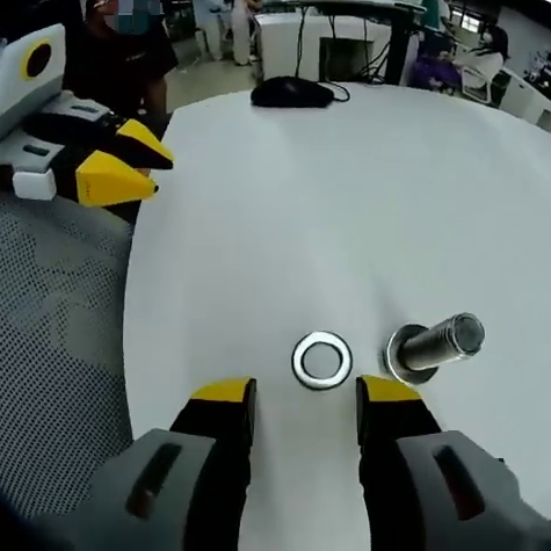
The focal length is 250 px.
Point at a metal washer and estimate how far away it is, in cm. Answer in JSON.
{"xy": [318, 383], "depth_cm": 13.3}
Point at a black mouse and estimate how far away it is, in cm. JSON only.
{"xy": [284, 92], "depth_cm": 26.0}
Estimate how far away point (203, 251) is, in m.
0.178
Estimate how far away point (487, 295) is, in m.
0.152
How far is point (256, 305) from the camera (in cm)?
15.7
